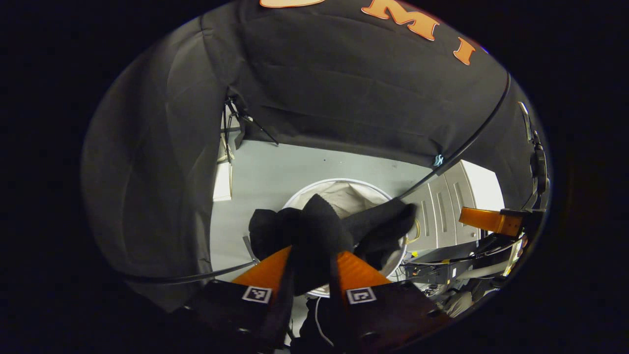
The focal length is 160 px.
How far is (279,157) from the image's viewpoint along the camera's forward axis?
0.996m

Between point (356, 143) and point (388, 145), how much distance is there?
0.757 ft

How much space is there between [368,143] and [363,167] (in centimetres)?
20.5

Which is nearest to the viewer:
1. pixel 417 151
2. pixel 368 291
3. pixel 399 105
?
pixel 368 291

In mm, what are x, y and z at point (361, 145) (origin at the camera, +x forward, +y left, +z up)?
(1067, -347, 265)

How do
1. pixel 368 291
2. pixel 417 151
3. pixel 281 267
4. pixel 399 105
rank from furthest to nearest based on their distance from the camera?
pixel 417 151 > pixel 399 105 > pixel 281 267 > pixel 368 291

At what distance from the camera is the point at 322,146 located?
109.7 centimetres

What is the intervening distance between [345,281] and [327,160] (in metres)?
1.018

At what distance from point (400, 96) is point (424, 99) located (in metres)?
0.136

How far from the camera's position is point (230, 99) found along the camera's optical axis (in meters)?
0.691

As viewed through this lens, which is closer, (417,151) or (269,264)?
(269,264)

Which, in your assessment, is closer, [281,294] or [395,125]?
[281,294]

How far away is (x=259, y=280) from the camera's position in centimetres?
7.5

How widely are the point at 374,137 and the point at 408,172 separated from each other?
494 millimetres

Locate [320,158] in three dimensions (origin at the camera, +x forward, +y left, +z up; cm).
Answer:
(106.4, -4.5, 15.3)

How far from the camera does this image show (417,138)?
83.6 cm

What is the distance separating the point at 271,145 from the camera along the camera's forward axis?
1011 mm

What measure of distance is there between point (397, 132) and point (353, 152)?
370 mm

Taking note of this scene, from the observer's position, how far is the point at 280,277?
0.083 meters

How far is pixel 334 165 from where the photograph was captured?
3.506 feet

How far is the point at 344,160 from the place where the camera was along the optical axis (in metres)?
1.094

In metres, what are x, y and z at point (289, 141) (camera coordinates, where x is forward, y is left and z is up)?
(1.068, 0.168, 0.295)

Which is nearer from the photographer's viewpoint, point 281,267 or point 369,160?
point 281,267
